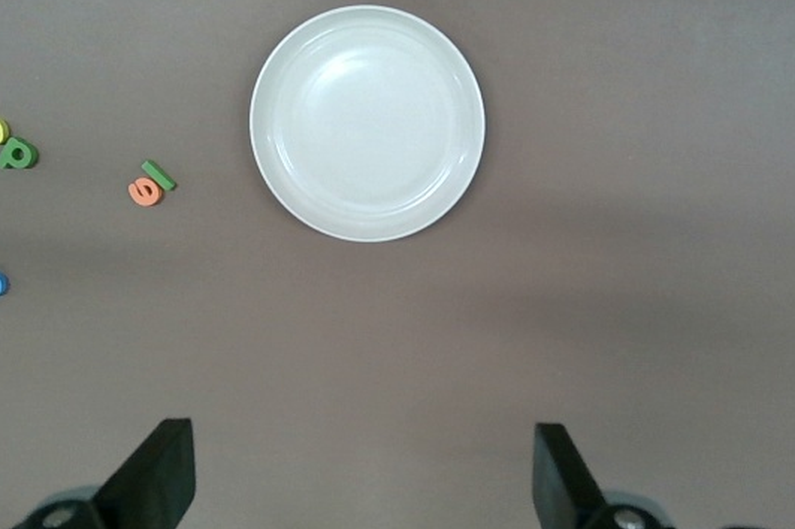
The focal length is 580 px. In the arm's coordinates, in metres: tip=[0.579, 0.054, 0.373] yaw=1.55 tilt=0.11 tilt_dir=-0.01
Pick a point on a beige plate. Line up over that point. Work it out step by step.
Beige plate: at (368, 123)
Spot straight below the gripper: (390, 197)
Gap right in the picture ≈ -0.018 m
Gap up in the picture ≈ 0.067 m
Picture right, in the arm's axes = (cos(yaw), sin(yaw)) = (cos(1.55), sin(1.55)) = (0.021, 1.000)
Picture up, in the arm's axes = (-sin(yaw), cos(yaw)) = (-1.000, 0.021)
Move = gap right · picture right + gap up · picture up = -0.018 · (0.021, 1.000) + 0.067 · (-1.000, 0.021) = (-0.067, -0.017) m
New position = tip + move = (0.579, 0.054) + (-0.067, -0.017) = (0.512, 0.037) m
Distance to move = √((-0.067)² + (-0.017)²) = 0.069 m
Already lined up (within 0.02 m)? 0.069 ≥ 0.02, so no
